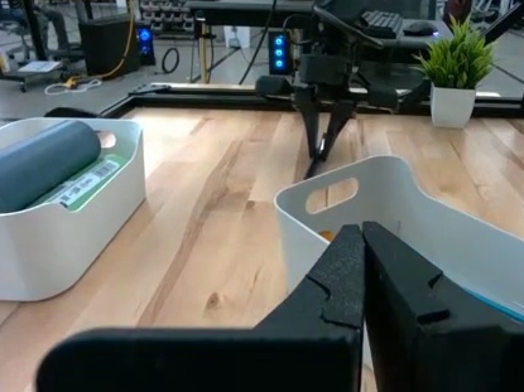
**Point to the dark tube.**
(22, 168)

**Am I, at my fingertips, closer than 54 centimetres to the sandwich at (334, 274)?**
No sandwich in view, so I can't say.

